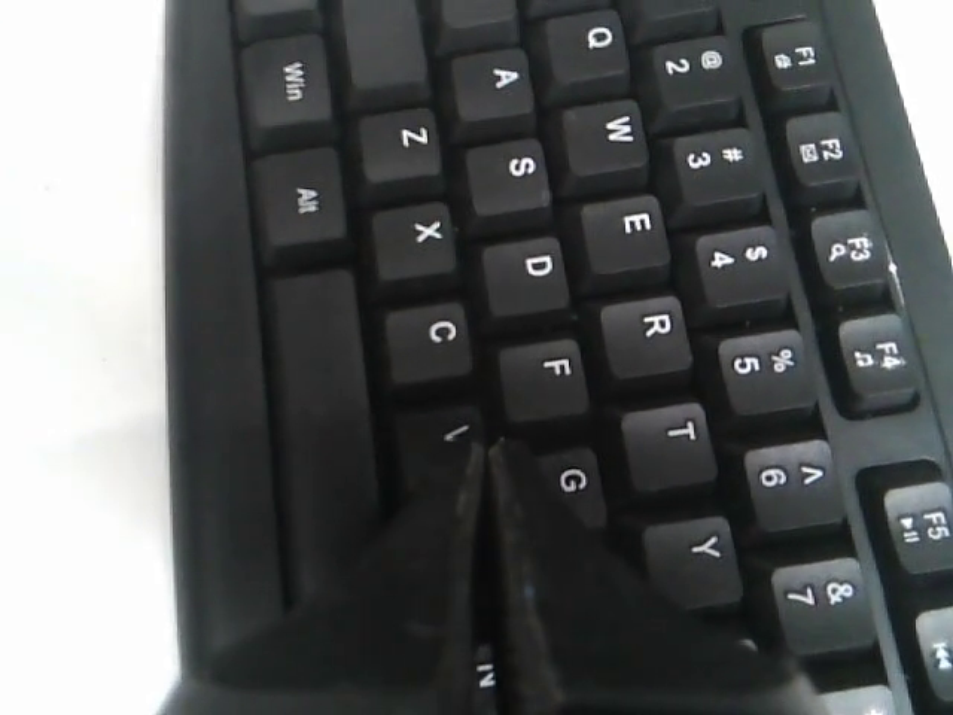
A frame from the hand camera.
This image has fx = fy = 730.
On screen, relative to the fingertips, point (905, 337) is higher.
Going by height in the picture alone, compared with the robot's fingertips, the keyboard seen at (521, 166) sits higher.
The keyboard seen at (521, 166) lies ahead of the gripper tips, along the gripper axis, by 3.6cm.
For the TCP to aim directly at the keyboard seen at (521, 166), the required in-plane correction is 0.7cm right and 5.4cm up.
